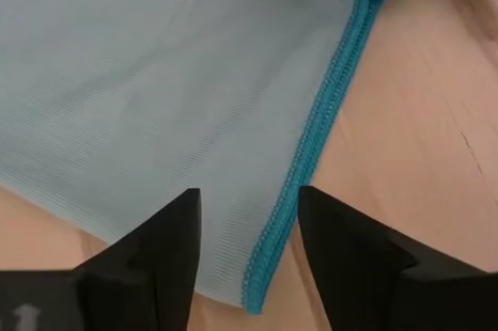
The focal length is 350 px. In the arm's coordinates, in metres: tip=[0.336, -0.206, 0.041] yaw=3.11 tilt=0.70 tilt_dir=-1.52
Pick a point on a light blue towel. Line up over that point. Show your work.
Light blue towel: at (123, 75)
Going straight down, the gripper lands at: (245, 221)
Error right in the picture ≈ -0.061 m
Error up in the picture ≈ 0.075 m
Picture right, in the arm's axes = (cos(yaw), sin(yaw)) = (cos(3.11), sin(3.11)) = (-1.000, 0.032)
Picture up, in the arm's axes = (-sin(yaw), cos(yaw)) = (-0.032, -1.000)
Move = error right * picture right + error up * picture up = -0.061 * (-1.000, 0.032) + 0.075 * (-0.032, -1.000) = (0.059, -0.077) m
Target = tip + move = (0.336, -0.206) + (0.059, -0.077) = (0.395, -0.283) m
Length of the move = sqrt(0.059^2 + (-0.077)^2) = 0.097 m
Lined up before the move (within 0.02 m)? 0.097 >= 0.02, so no
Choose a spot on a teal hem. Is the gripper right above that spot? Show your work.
Teal hem: at (268, 250)
Going straight down, the gripper lands at: (245, 221)
Error right in the picture ≈ 0.009 m
Error up in the picture ≈ -0.013 m
Picture right, in the arm's axes = (cos(yaw), sin(yaw)) = (cos(3.11), sin(3.11)) = (-1.000, 0.032)
Picture up, in the arm's axes = (-sin(yaw), cos(yaw)) = (-0.032, -1.000)
Move = error right * picture right + error up * picture up = 0.009 * (-1.000, 0.032) + (-0.013) * (-0.032, -1.000) = (-0.009, 0.013) m
Target = tip + move = (0.336, -0.206) + (-0.009, 0.013) = (0.327, -0.193) m
Length of the move = sqrt((-0.009)^2 + 0.013^2) = 0.016 m
Lined up (within 0.02 m)? 0.016 < 0.02, so yes
